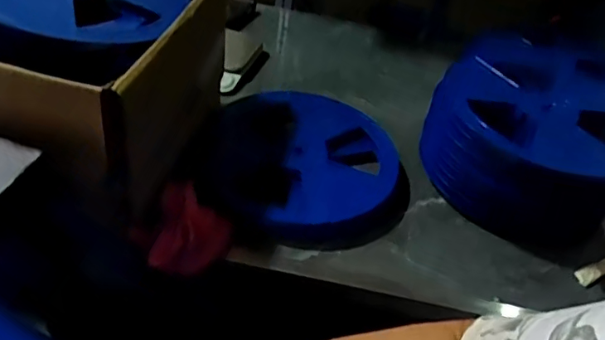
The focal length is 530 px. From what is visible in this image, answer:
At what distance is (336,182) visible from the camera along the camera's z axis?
2.744 feet

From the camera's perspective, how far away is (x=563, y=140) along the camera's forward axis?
764 millimetres

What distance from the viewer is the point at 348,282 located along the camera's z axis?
0.725 m

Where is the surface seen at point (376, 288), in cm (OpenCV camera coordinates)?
(10.2, 16.2, 72.4)

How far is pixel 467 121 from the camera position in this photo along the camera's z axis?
76.4 centimetres

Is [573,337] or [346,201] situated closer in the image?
[573,337]

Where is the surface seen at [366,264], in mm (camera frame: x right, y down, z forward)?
(91, 134, 746)

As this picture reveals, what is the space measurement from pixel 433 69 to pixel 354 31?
22.9cm

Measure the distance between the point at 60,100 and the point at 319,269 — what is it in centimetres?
39.1

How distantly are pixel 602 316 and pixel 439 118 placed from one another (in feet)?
1.793

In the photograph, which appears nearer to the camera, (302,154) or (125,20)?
(125,20)

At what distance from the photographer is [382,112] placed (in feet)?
3.591

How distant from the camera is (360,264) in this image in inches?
29.22

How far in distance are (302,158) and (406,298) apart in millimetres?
277

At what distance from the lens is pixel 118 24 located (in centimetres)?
71.7

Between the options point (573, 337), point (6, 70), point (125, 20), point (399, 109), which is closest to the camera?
point (573, 337)

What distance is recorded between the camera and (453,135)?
0.778 meters

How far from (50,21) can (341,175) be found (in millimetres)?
462

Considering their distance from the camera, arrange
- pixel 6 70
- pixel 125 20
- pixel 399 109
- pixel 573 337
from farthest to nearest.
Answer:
1. pixel 399 109
2. pixel 125 20
3. pixel 6 70
4. pixel 573 337

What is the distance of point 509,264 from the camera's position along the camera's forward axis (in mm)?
789

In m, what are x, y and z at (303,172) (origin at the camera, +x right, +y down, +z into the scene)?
(0.002, 0.005, 0.840)

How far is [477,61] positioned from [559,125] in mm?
193

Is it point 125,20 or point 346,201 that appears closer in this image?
point 125,20
